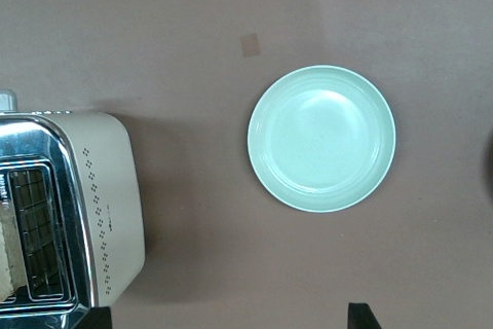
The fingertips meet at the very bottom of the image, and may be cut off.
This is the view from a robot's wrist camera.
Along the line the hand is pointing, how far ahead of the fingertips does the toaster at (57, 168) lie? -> 23.2 centimetres.
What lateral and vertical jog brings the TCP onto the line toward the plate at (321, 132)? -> Right 9.8 centimetres / up 7.0 centimetres.
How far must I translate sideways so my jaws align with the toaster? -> Left 18.9 centimetres.
